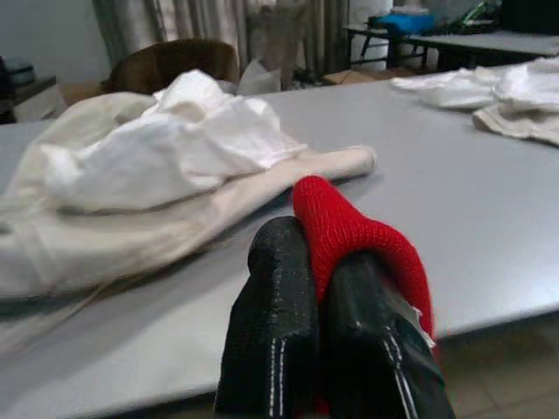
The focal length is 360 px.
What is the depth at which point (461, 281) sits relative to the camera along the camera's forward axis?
24.2 cm

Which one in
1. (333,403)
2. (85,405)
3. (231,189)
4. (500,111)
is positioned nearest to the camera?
(333,403)

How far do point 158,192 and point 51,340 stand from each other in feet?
0.446

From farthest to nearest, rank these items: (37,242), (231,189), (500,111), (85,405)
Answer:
(500,111) > (231,189) > (37,242) > (85,405)

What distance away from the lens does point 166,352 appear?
0.697ft

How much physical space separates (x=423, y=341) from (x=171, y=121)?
0.289 meters

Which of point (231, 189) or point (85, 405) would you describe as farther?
point (231, 189)

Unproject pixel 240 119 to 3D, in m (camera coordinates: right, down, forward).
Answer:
(-0.042, -0.094, 0.360)

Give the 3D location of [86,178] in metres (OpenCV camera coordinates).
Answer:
(-0.161, -0.027, 0.290)

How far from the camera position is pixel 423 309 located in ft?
0.239

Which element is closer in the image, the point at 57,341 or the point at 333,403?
the point at 333,403

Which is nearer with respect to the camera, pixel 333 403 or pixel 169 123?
pixel 333 403

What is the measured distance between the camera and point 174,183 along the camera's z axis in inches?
12.41

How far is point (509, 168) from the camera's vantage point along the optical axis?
1.280 ft

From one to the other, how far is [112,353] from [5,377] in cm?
6.0

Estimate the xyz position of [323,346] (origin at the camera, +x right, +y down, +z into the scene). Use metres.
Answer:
(0.007, 0.024, 0.062)

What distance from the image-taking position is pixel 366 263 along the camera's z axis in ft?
0.219

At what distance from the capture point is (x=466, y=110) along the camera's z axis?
22.51 inches

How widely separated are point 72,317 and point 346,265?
241 millimetres

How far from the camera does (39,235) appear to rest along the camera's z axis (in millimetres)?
245

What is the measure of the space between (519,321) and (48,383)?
28.3cm

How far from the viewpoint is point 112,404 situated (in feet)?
0.598

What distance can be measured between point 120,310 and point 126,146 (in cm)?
13.6
